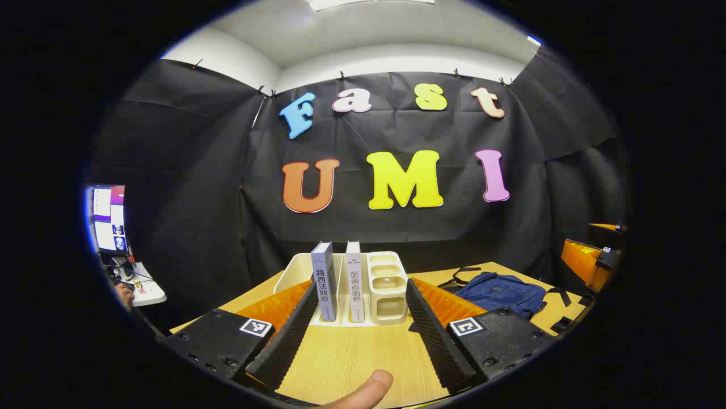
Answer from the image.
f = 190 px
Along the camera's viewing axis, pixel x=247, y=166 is 32.4in out.
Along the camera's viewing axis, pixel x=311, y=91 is 35.4in out.
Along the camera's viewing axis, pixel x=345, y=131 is 33.1in out.
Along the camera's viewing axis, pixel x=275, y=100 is 36.2in out.
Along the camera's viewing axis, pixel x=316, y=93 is 35.2in out.
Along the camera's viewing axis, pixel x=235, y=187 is 30.6in out.
